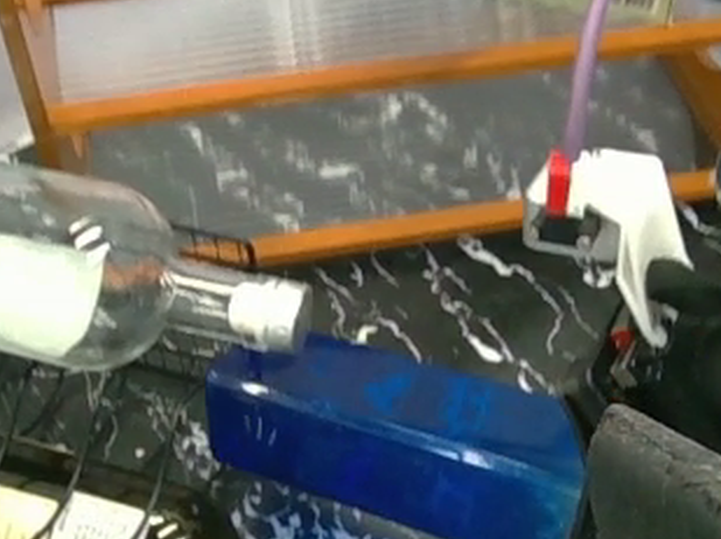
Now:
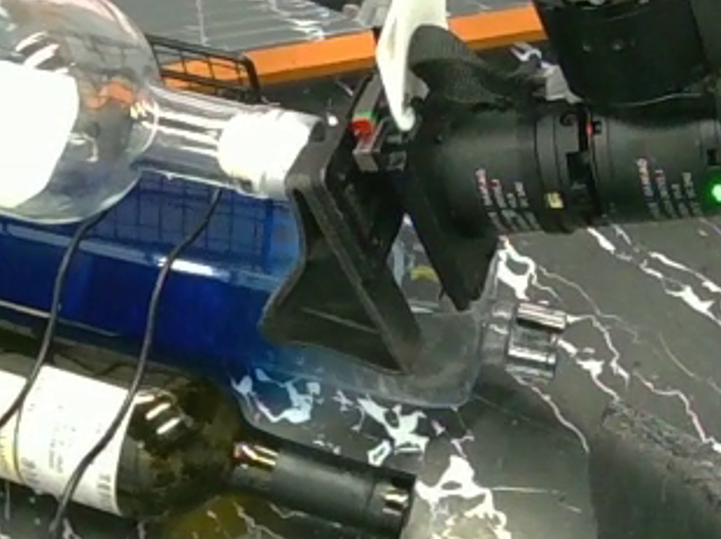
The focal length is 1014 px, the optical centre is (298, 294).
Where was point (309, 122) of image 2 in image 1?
[302, 288]
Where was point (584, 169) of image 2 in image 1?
moved
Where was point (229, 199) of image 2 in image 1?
[233, 353]
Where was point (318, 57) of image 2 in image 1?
[296, 245]
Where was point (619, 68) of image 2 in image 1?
moved
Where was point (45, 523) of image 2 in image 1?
out of view
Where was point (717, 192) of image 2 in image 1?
moved
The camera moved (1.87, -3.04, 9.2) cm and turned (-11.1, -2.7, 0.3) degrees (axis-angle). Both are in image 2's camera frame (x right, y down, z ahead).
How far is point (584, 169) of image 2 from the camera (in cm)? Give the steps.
Match in image 1: it moved, so can't triangulate
Estimated depth ≈ 33.6 cm
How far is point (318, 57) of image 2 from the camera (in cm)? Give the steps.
Match in image 1: (296, 245)
Lens distortion: small
Without the rotation = (296, 245) rotated by (11.1, 2.7, -0.3) degrees = (344, 43)
Parallax in x = 344 - 318 = 26 px
Pixels from centre = 344 - 298 = 46 px
Depth = (focal length × move right - pixels from centre × move ahead) / parallax = (1014 × 1.87 - 46 × 9.2) / 26 = (1896.18 - 423.2) / 26 = 1472.98 / 26 = 56.7 cm
